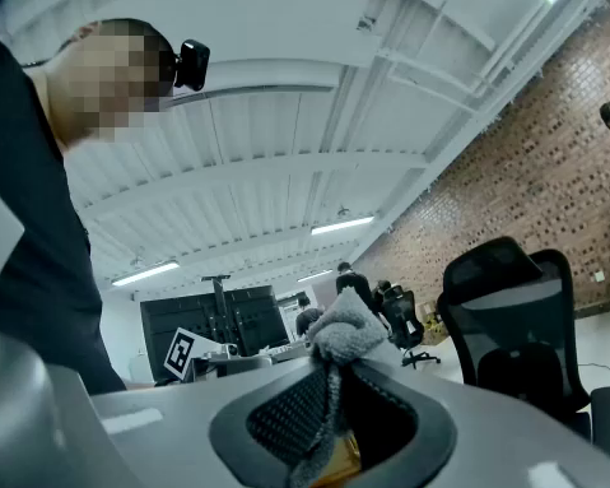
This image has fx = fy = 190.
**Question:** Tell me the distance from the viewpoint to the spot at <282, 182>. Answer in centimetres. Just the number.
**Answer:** 248.2

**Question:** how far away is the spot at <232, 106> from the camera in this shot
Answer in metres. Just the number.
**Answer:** 1.435

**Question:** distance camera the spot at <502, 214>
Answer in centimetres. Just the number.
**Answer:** 159.1

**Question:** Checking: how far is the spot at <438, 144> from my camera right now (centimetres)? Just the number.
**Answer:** 230.6

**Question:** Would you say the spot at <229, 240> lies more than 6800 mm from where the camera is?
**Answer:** No

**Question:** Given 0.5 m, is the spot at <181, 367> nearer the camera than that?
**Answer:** Yes

